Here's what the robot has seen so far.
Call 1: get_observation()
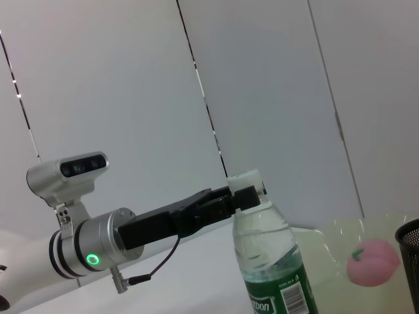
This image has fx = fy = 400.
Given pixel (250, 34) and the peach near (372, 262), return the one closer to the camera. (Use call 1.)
the peach near (372, 262)
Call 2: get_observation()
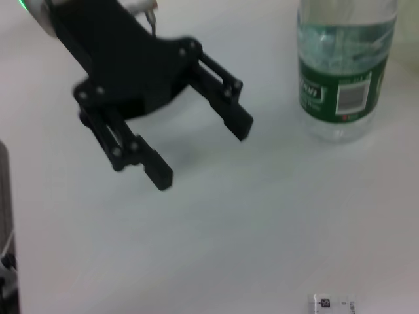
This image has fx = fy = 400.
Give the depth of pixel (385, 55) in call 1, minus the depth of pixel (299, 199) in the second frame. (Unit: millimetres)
244 mm
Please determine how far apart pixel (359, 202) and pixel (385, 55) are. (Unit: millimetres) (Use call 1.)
243 mm
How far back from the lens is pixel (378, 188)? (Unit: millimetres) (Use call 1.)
619 mm
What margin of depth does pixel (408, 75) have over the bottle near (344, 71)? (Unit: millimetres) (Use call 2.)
86 mm
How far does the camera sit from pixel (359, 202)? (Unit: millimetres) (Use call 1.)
660 mm
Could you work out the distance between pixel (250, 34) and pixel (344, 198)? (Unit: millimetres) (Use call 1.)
351 mm
